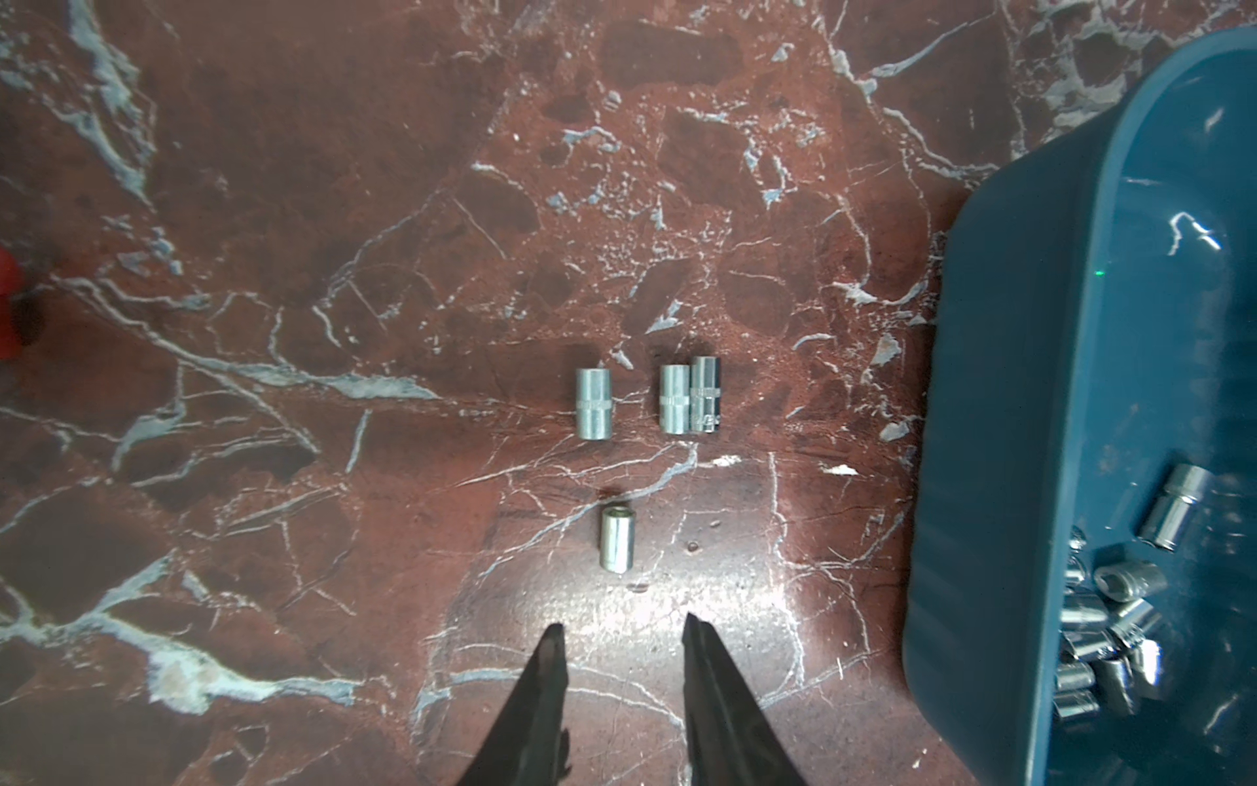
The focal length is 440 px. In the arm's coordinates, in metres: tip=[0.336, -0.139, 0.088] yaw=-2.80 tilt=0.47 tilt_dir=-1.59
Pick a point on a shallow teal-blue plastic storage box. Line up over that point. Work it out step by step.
Shallow teal-blue plastic storage box: at (1146, 323)
Where the gripper would land: (596, 534)
Error right in the picture: about 0.243 m
Error up in the picture: about 0.075 m
Picture right, in the arm's axes = (cos(yaw), sin(yaw)) = (cos(-2.80), sin(-2.80)) = (-0.942, -0.335)
Picture up, in the arm's axes = (-sin(yaw), cos(yaw)) = (0.335, -0.942)
Move = error right * picture right + error up * picture up = 0.243 * (-0.942, -0.335) + 0.075 * (0.335, -0.942) = (-0.204, -0.152) m
New position = tip + move = (0.336, -0.139) + (-0.204, -0.152) = (0.132, -0.291) m
Length of the move = sqrt((-0.204)^2 + (-0.152)^2) = 0.254 m
Lined up before moving (within 0.02 m)? 0.254 >= 0.02, so no
